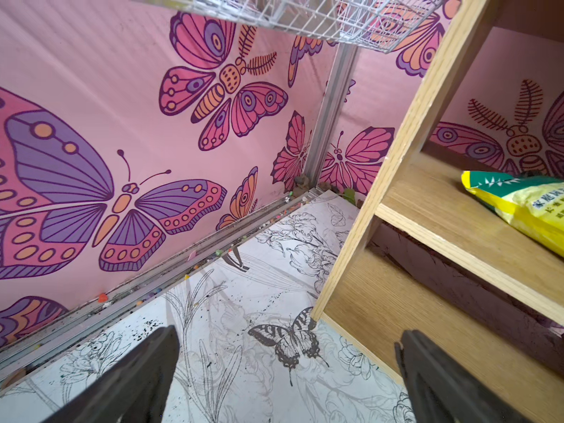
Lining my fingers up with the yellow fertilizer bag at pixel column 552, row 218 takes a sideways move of 202 millimetres right.
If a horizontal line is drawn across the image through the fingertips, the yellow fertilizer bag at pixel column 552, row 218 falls above it.
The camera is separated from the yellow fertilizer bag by 182 millimetres.
